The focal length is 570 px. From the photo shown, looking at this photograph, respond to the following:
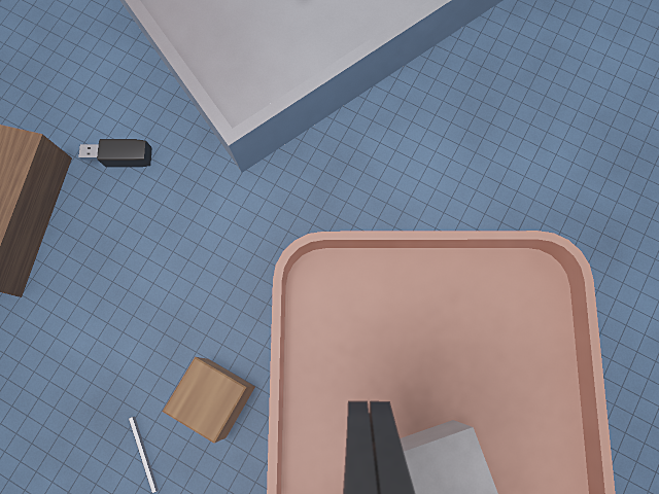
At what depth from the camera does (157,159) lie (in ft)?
1.114

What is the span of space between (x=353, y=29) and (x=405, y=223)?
126 mm

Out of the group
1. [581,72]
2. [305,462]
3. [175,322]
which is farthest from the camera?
[581,72]

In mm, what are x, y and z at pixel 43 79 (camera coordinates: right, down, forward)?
(-176, -103, 354)

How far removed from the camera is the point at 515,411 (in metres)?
0.298

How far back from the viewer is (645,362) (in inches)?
11.99

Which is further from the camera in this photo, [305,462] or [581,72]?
[581,72]

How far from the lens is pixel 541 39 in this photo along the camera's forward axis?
1.147ft

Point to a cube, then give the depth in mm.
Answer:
(208,399), 278 mm

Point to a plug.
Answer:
(117, 152)

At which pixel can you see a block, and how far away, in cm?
(447,461), 24.8 cm

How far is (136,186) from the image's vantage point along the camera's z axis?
1.102 ft

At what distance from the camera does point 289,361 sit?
1.008 feet

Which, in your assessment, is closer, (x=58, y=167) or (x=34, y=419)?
(x=34, y=419)

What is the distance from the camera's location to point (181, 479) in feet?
0.979

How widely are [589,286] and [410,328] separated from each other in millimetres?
93

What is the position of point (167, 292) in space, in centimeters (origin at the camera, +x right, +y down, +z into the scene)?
(-9.1, 2.6, 32.1)

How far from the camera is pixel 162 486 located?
0.298m

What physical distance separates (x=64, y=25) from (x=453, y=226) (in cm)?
27.2

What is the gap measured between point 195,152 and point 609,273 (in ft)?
0.802
